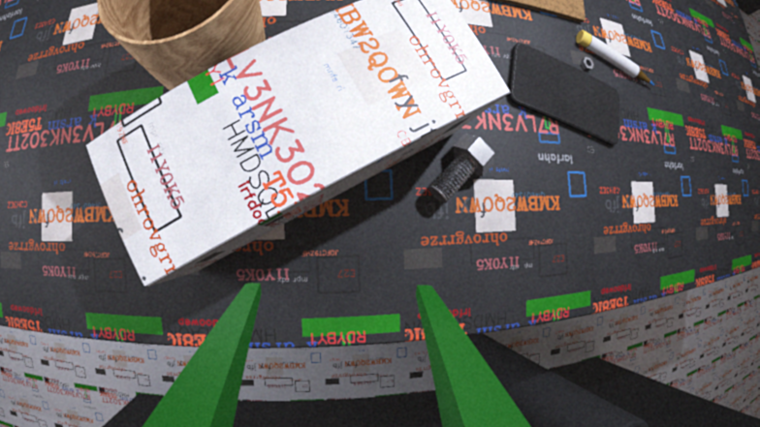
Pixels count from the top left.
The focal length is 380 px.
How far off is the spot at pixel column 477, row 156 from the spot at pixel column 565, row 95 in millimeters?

Around 141 millimetres.

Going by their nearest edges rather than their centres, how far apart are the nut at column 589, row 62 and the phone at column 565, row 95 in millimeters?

Around 7 millimetres.

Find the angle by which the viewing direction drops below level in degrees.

Around 80°.

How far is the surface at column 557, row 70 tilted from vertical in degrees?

Around 90°.

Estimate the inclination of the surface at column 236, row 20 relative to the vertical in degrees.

Around 0°.

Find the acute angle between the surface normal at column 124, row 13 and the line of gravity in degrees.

Around 90°.

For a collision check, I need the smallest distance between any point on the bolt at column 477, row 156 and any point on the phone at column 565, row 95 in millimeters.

Around 67 millimetres.

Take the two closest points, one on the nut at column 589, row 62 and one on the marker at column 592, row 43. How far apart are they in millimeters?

Around 13 millimetres.

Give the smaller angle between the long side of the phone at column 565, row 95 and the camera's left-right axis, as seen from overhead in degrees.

Around 14°.

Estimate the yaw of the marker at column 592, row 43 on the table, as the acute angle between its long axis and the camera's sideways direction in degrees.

Around 17°.

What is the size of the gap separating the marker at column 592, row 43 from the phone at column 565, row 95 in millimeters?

Around 32 millimetres.

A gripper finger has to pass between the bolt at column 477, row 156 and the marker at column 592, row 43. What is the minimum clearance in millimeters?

Around 195 millimetres.

